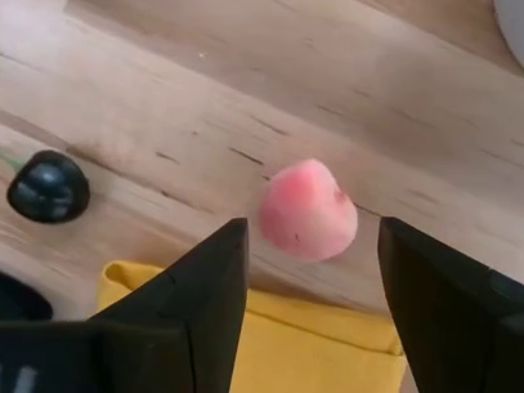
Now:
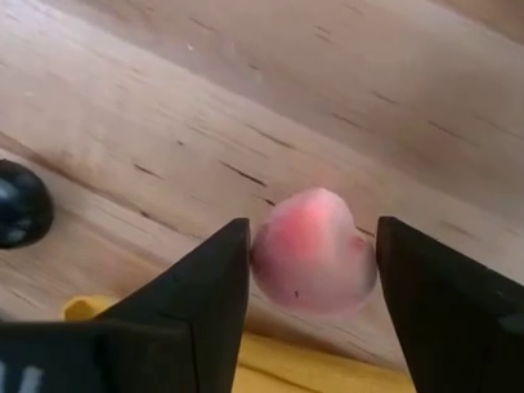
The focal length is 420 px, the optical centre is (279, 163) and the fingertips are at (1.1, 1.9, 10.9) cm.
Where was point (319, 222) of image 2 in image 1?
[311, 183]
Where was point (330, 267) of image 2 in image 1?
[322, 219]
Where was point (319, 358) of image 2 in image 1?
[312, 305]
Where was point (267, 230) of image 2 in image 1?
[270, 195]
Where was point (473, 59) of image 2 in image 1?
[423, 60]
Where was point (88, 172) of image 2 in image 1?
[116, 159]
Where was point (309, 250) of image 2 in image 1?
[306, 207]
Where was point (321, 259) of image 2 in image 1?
[315, 213]
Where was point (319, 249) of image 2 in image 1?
[314, 205]
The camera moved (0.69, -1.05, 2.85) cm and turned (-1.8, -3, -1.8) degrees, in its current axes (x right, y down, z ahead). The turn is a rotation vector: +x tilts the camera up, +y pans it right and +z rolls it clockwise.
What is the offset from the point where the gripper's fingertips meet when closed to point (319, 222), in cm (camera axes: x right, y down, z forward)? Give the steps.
Match in image 1: (311, 183)
Lens distortion: small
With the camera's turn undone = (311, 183) rotated by (1.8, 3, 1.8) degrees = (333, 171)
Parallax in y = 171 - 222 = -51 px
Pixels from centre = 171 - 163 = 8 px
Depth = (focal length * move down - pixels from centre * move ahead) / parallax = (420 * (-1.05) - 8 * 2.85) / (-51) = (-441 - 22.8) / (-51) = -463.8 / (-51) = 9.1 cm
Right of the camera = (x - centre x) * depth / focal length = (319 - 279) * 9.1 / 420 = 0.9 cm
Down from the camera = (y - centre y) * depth / focal length = (222 - 163) * 9.1 / 420 = 1.3 cm
From the fingertips = (right, down, depth) - fingertips = (0.9, 1.3, 9.1) - (1.1, 1.9, 10.9) = (-0.2, -0.6, -1.8) cm
If I closed now, would that point be between the fingertips? maybe
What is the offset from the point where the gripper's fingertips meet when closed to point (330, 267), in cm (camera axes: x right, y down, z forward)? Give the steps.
Match in image 1: (322, 219)
Lens distortion: small
With the camera's turn undone = (322, 219) rotated by (1.8, 3, 1.8) degrees = (343, 208)
Parallax in y = 208 - 267 = -59 px
Pixels from centre = 208 - 163 = 45 px
Depth = (focal length * move down - pixels from centre * move ahead) / parallax = (420 * (-1.05) - 45 * 2.85) / (-59) = (-441 - 128.25) / (-59) = -569.25 / (-59) = 9.6 cm
Right of the camera = (x - centre x) * depth / focal length = (330 - 279) * 9.6 / 420 = 1.2 cm
Down from the camera = (y - centre y) * depth / focal length = (267 - 163) * 9.6 / 420 = 2.4 cm
From the fingertips = (right, down, depth) - fingertips = (1.2, 2.4, 9.6) - (1.1, 1.9, 10.9) = (0.1, 0.5, -1.3) cm
If I closed now, would that point be between the fingertips? yes
